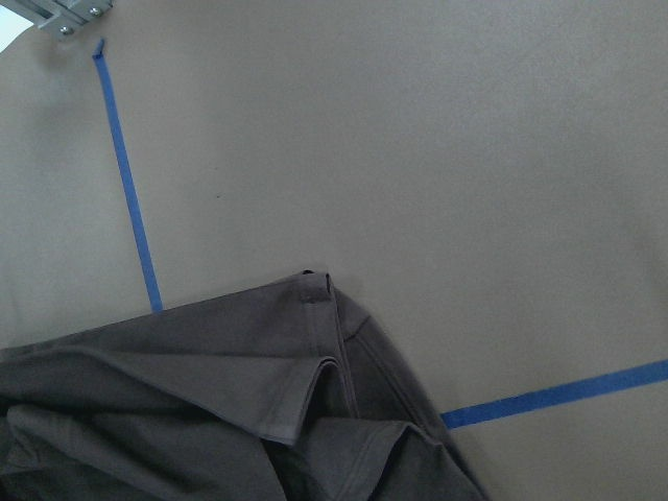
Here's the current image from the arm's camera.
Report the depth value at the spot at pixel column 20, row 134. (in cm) 42.9
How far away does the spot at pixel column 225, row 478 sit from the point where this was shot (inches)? 11.7
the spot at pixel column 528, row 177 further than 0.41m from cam no
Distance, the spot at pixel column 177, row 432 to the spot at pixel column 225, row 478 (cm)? 5.7
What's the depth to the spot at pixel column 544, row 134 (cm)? 28.0
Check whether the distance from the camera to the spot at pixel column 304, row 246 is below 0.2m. no
